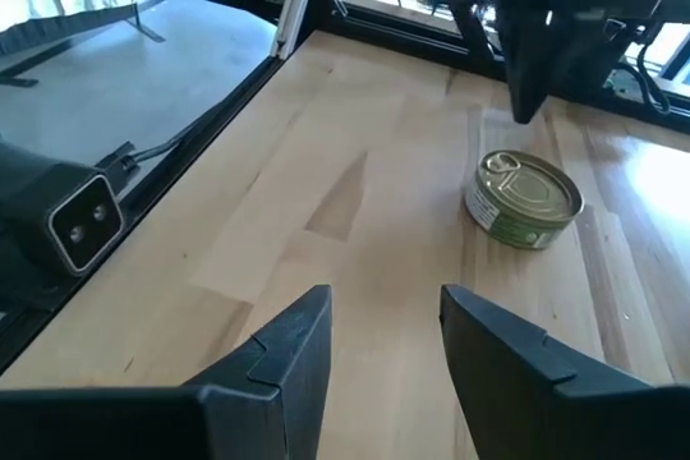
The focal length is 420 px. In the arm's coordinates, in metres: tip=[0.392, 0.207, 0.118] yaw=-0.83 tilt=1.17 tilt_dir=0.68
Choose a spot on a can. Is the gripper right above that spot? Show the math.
Can: pixel (521, 196)
Going straight down, the gripper lands at: (335, 458)
Offset right in the picture ≈ 0.129 m
Offset up in the picture ≈ 0.175 m
Picture right, in the arm's axes = (cos(yaw), sin(yaw)) = (cos(-0.83), sin(-0.83)) = (0.675, -0.738)
Picture up, in the arm's axes = (-sin(yaw), cos(yaw)) = (0.738, 0.675)
Move = offset right × picture right + offset up × picture up = 0.129 × (0.675, -0.738) + 0.175 × (0.738, 0.675) = (0.216, 0.023) m
New position = tip + move = (0.392, 0.207) + (0.216, 0.023) = (0.608, 0.230) m
Length of the move = √(0.216² + 0.023²) = 0.217 m
Lined up (within 0.02 m)? 0.217 ≥ 0.02, so no
